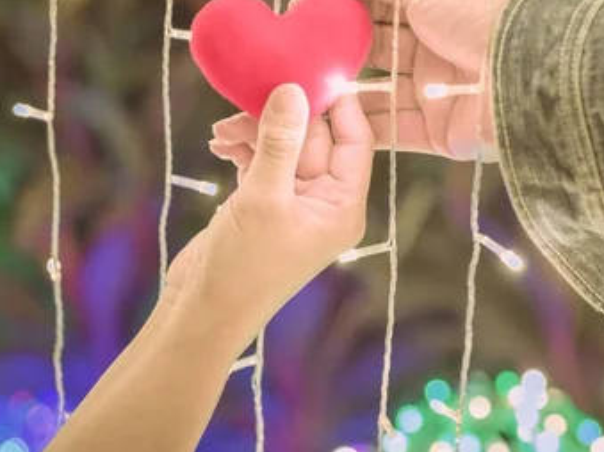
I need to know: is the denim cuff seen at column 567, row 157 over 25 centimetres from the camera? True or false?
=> True
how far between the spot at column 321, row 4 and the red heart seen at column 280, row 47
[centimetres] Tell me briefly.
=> Around 3.4 centimetres.
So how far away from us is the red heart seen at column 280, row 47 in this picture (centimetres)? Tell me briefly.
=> Approximately 60.7 centimetres.
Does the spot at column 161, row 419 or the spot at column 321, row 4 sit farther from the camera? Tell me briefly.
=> The spot at column 321, row 4 is farther.
